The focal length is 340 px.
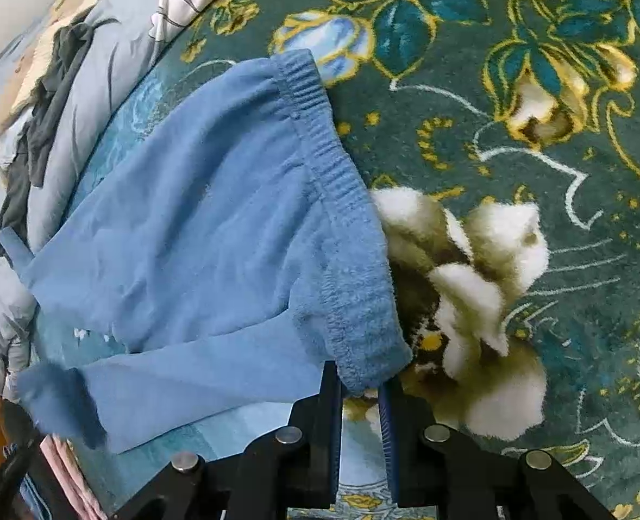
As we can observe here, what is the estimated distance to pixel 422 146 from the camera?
0.171 meters

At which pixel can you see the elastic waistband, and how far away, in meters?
(334, 172), 0.178 meters

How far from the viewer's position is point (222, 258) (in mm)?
220

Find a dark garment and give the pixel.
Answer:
(38, 129)

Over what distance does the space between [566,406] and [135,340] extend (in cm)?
33.8

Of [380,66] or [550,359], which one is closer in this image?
[550,359]

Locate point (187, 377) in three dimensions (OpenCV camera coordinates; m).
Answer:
(-0.110, 0.093, 0.245)

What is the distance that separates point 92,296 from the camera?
1.078ft

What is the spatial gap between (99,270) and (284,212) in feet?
0.865

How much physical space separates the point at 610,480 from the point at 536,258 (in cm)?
16.3

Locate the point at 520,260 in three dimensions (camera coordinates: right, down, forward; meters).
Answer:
(0.103, -0.001, 0.150)

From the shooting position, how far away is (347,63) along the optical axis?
0.623 feet

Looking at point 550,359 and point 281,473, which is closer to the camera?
point 281,473

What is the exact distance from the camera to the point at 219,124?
0.189 m

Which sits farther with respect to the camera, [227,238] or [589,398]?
[227,238]

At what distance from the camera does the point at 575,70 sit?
0.126 metres

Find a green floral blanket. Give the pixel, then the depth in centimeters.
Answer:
(599, 182), 12.6 centimeters

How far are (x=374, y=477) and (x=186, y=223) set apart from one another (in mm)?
223

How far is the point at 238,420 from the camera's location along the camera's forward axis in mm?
241

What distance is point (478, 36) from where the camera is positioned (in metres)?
0.151
